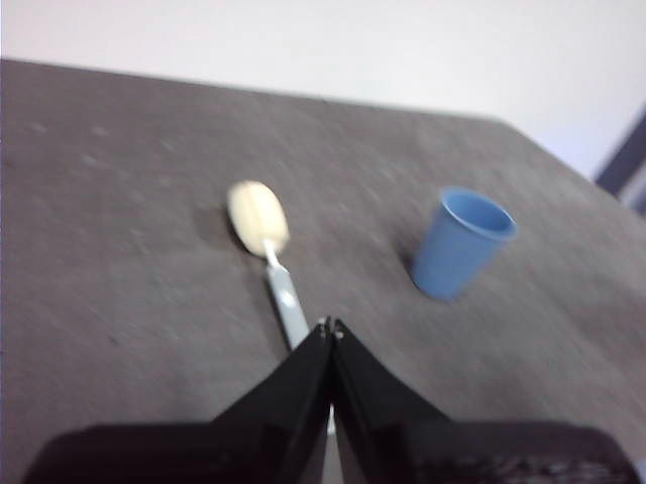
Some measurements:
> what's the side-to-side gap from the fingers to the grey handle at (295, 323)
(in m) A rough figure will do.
0.03 meters left
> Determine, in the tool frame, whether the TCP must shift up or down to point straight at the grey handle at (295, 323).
down
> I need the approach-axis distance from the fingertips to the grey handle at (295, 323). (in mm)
234 millimeters
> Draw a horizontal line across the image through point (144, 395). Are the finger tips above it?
yes
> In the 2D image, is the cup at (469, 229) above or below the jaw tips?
above
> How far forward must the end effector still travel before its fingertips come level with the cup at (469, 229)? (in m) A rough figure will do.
0.31 meters
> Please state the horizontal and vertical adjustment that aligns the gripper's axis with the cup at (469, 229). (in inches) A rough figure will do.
5 inches right / 3 inches down
